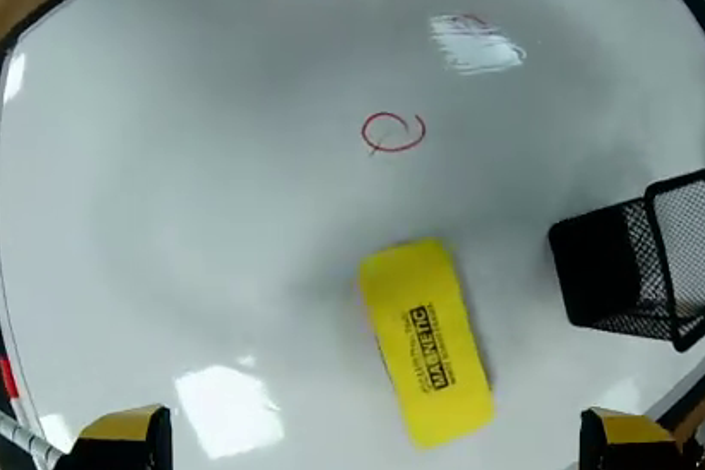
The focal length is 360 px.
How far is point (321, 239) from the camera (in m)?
0.208
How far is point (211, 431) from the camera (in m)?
0.191
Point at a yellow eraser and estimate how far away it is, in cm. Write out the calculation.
Position in the image: (410, 285)
Opposite edges: (383, 357), (471, 327)
Span in pixels = √((471 - 383)² + (357 - 327)²) = 93 px
Physical span ≈ 4.9 cm
Depth = focal length · physical span / span in pixels = 360 · 4.9 / 93 = 19.0 cm
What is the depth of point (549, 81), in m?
0.234
